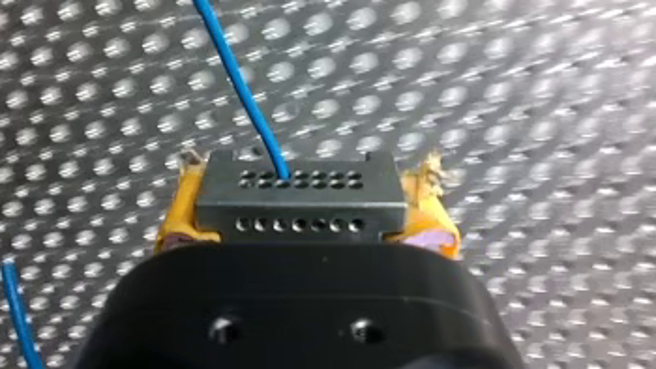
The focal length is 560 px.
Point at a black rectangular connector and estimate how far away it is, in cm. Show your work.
Position in the image: (340, 203)
Edge pixels: (199, 197), (403, 197)
Apparent size = 403 - 199 = 204 px
True size ~ 4.2 cm
Distance from the camera = focal length * true size / apparent size = 560 * 4.2 / 204 = 11.5 cm
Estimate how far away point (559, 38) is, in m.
0.249
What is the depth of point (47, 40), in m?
0.283
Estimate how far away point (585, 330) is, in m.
0.291
